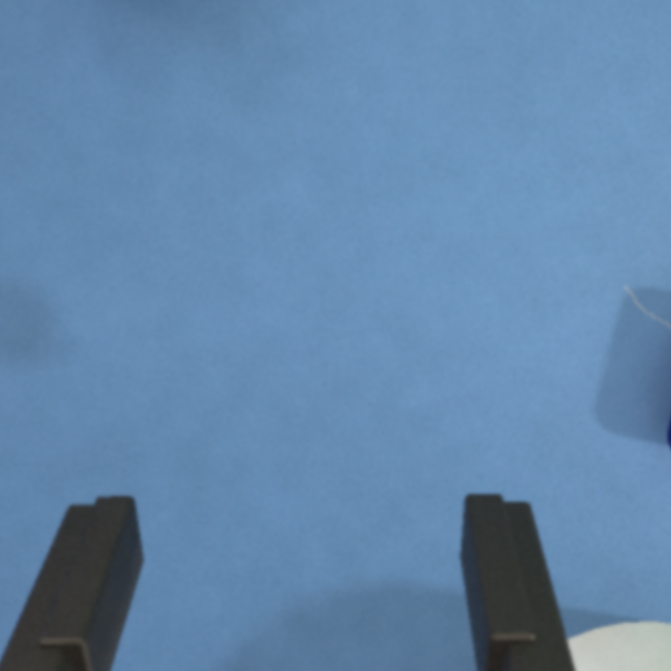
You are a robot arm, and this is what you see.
[request] What is the depth value of pixel (621, 575)? Answer in a sentence.
[reply] It's roughly 23.2 cm from the lens.
[request] distance from camera to pixel (456, 575)? Answer in a sentence.
[reply] It's roughly 22.9 cm from the lens.
[request] Next: depth of pixel (388, 508) minus depth of pixel (238, 10). Tell me briefly.
[reply] By about 3.3 cm.
[request] What's the distance from my viewpoint to pixel (517, 245)? Tell me briefly.
[reply] Roughly 20.8 cm.
[request] How far does pixel (629, 51) lie from the point of view of this shot? Tell me briefly.
[reply] Roughly 19.7 cm.
